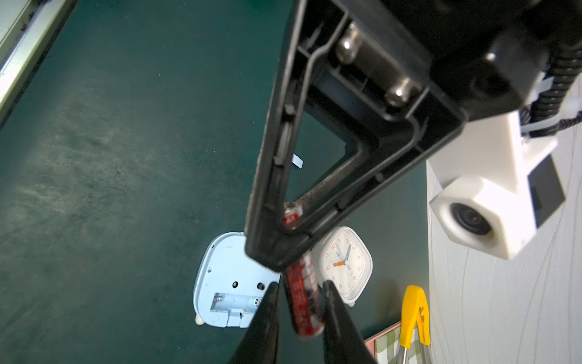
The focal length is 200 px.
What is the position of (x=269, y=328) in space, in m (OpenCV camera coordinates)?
(-0.010, 0.052, 0.075)

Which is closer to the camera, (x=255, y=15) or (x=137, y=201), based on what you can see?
(x=137, y=201)

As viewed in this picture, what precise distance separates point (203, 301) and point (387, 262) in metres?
0.391

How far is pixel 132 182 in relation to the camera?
23.1 centimetres

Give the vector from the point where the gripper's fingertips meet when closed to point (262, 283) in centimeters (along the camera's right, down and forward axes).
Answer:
(-4.1, 7.1, 16.0)

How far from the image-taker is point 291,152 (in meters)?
0.065

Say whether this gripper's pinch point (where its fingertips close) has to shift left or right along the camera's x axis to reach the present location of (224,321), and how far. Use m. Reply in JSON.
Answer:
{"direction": "left", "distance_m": 0.079}

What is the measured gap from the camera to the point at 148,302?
0.726 ft

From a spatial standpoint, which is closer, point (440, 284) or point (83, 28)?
point (83, 28)

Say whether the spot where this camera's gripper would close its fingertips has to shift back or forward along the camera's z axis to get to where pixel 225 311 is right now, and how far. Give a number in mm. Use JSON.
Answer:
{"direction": "forward", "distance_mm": 132}

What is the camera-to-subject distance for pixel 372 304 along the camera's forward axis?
0.408 meters

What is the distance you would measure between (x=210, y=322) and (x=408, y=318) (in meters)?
0.384

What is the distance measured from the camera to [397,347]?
412 millimetres

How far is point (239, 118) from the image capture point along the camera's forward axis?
0.315 metres

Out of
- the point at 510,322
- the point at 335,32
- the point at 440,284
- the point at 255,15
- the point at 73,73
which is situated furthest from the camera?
the point at 440,284

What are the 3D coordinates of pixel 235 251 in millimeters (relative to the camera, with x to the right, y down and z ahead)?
(-71, 81, 242)

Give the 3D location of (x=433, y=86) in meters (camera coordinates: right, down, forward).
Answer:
(0.047, -0.029, 0.069)

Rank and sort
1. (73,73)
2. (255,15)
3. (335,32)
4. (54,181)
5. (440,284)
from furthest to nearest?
(440,284) > (255,15) > (73,73) > (54,181) > (335,32)

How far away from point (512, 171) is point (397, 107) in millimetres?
58

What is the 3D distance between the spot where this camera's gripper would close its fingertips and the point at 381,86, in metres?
0.089

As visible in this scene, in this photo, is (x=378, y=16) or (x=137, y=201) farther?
(x=137, y=201)

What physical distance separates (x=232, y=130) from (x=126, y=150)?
129 mm

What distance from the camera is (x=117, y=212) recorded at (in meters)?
0.219

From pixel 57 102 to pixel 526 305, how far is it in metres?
0.780

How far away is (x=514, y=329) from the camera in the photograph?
1.316ft

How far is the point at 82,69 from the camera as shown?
0.223m

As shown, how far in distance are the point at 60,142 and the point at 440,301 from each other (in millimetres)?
737
